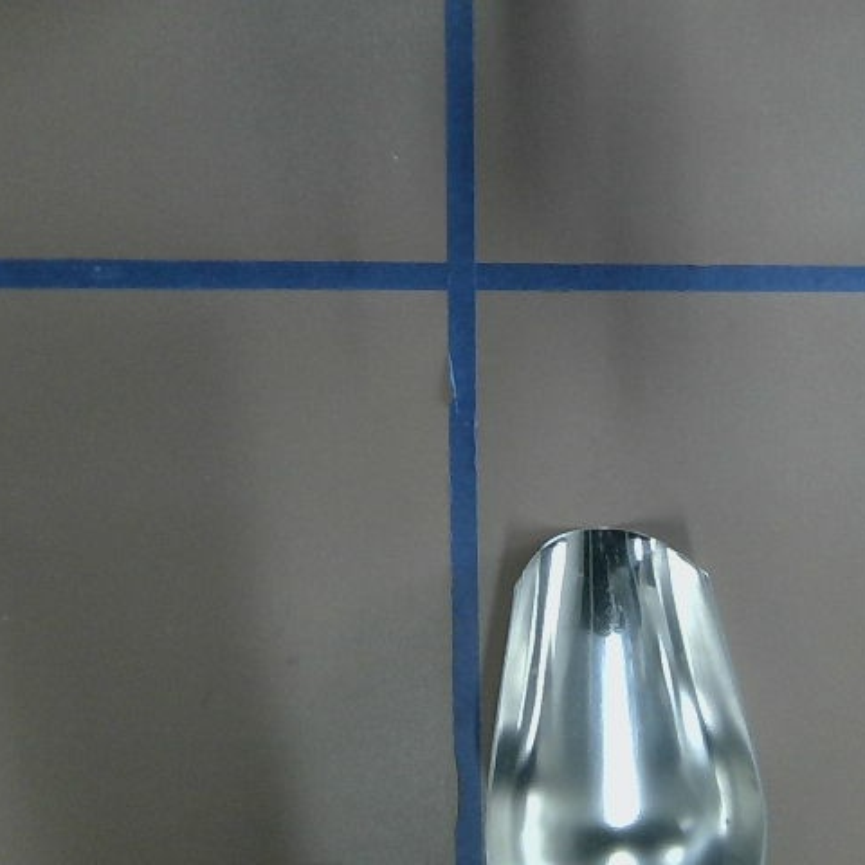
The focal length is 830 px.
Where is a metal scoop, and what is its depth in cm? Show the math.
Pixel: (624, 755)
Edge pixels: (500, 696), (737, 696)
Size in the image = 737 - 500 = 237 px
Real size: about 9.0 cm
Depth = focal length * real size / size in the image = 830 * 9.0 / 237 = 31.5 cm
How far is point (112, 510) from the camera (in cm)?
29.0
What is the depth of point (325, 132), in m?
0.29
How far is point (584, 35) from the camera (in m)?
0.30
